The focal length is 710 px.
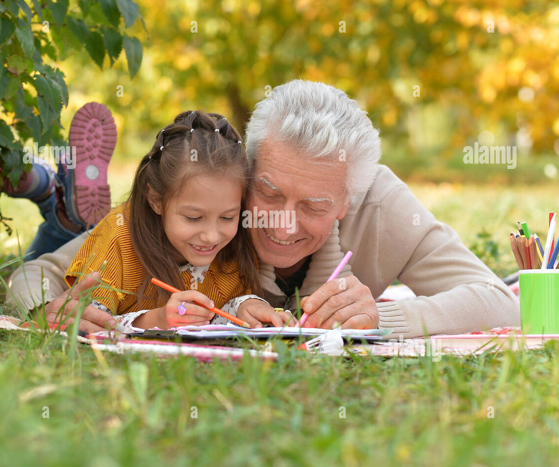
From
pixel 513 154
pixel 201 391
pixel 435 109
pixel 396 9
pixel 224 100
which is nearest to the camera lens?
pixel 201 391

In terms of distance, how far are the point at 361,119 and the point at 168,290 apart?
1.05 meters

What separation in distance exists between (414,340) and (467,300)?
38 cm

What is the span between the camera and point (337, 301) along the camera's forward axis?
2407 mm

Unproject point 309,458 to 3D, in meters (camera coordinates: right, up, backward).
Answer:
(0.06, -0.43, -1.34)

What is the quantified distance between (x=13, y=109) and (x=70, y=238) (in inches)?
31.0

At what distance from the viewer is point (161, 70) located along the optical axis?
1031 centimetres

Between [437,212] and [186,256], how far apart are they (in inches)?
171

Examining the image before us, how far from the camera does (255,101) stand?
10986mm

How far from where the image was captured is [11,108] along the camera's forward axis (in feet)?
10.8

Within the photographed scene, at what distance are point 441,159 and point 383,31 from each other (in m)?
4.07

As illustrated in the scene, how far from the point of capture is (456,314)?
268 cm

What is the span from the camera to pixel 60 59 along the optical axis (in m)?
3.55

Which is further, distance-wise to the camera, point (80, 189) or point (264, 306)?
point (80, 189)

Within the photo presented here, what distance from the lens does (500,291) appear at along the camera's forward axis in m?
2.88

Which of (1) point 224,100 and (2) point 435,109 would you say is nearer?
(1) point 224,100

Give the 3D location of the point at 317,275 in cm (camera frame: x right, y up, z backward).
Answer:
(16, -18, -302)

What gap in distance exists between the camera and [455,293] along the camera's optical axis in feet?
9.05

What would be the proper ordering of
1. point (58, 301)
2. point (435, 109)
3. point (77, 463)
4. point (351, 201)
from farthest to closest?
1. point (435, 109)
2. point (351, 201)
3. point (58, 301)
4. point (77, 463)

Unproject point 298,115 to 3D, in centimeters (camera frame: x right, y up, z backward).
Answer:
(7, 46, -275)

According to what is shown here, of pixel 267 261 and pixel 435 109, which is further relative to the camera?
pixel 435 109

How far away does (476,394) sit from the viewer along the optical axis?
171 cm

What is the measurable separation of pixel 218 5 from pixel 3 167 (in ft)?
23.7
